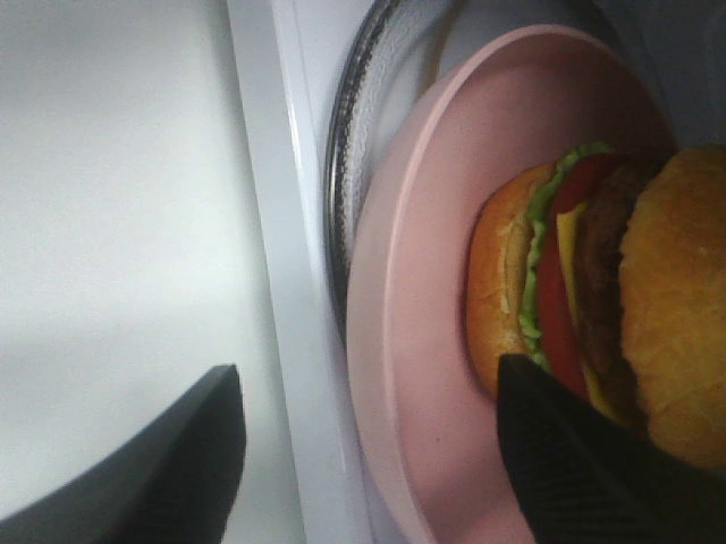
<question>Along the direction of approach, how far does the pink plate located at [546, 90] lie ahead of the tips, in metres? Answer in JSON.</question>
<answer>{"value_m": 0.128}</answer>
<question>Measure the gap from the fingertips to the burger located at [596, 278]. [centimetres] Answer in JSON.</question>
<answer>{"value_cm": 8.9}</answer>
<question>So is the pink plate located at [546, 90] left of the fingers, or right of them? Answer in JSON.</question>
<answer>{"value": "right"}</answer>
